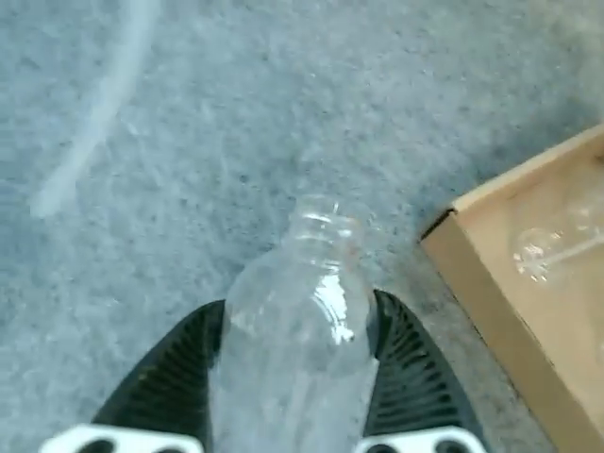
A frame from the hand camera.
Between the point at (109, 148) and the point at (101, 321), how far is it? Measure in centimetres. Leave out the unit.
9.1
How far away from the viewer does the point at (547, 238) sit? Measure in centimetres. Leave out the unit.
24.7
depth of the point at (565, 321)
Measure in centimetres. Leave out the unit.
22.8
